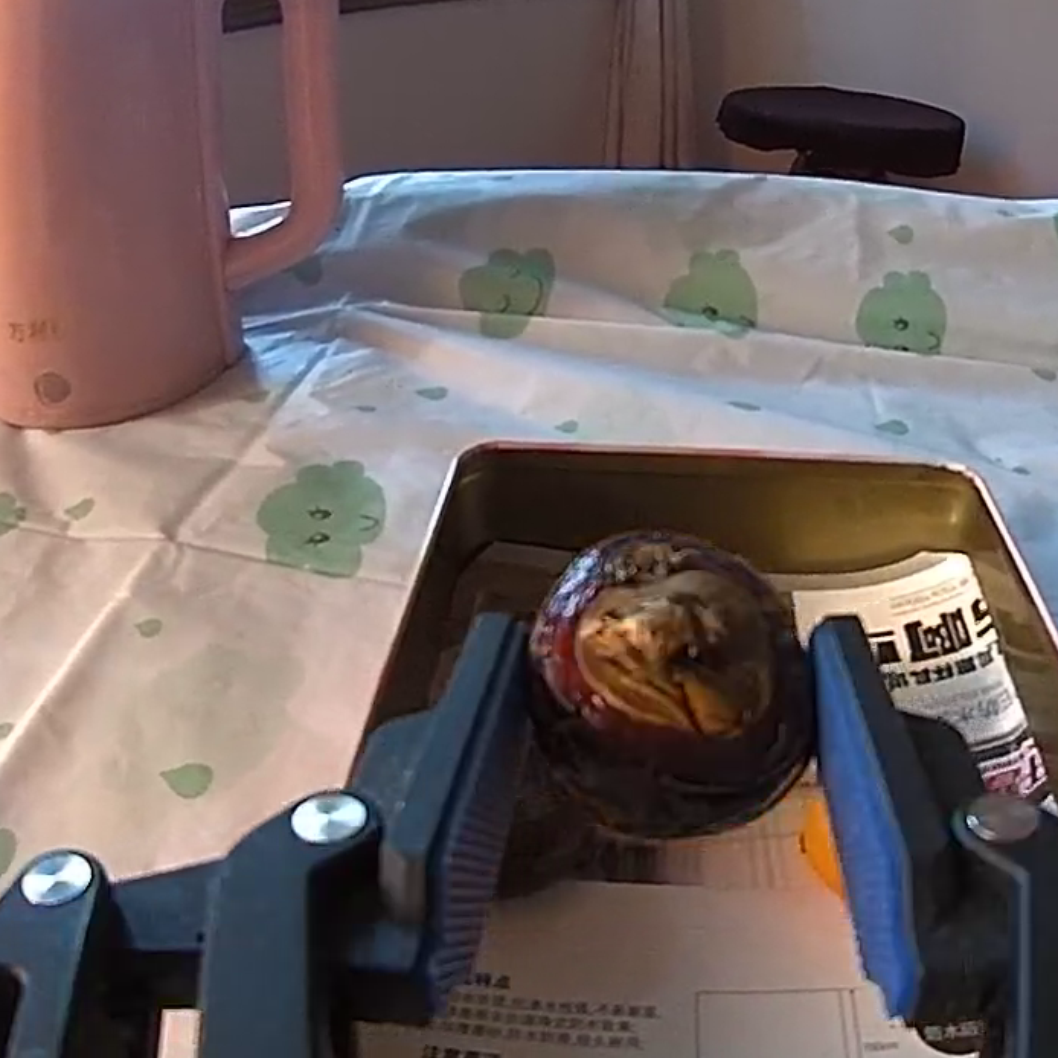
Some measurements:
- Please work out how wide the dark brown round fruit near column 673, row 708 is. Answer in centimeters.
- Around 3.3 centimeters across.
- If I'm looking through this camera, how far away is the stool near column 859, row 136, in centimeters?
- About 201.0 centimeters from the camera.
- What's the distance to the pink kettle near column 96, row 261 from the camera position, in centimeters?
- Approximately 32.2 centimeters.
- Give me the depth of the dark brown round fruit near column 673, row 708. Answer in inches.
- Its depth is about 4.0 inches.
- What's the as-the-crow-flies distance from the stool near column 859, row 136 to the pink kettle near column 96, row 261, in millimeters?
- Best guess: 1895 millimeters.
